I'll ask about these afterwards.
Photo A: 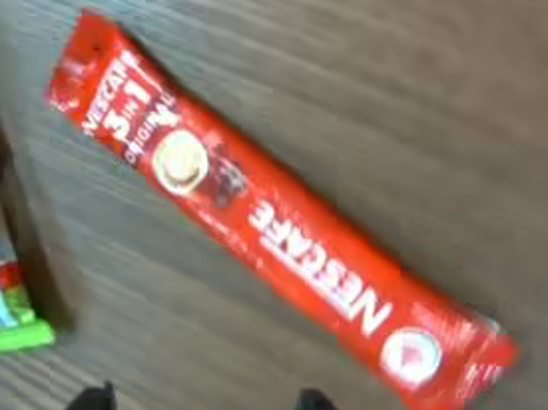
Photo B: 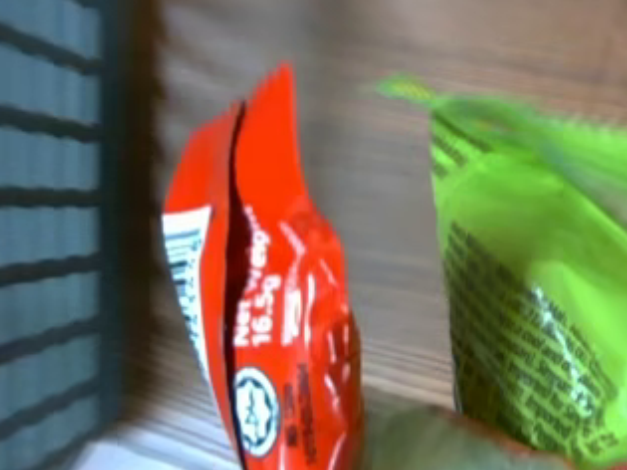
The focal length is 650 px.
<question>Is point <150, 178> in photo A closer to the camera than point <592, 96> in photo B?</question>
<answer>Yes</answer>
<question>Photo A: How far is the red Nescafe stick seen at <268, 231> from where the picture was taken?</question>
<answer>18.8 cm</answer>
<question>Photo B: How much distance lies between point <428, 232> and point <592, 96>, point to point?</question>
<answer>12.2 cm</answer>
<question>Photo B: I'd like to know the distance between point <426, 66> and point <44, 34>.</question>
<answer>20.3 cm</answer>
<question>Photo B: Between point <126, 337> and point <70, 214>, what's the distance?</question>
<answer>9.2 cm</answer>
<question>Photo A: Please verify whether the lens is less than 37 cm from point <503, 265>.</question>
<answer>Yes</answer>
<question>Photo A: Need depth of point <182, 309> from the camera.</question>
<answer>20.6 cm</answer>
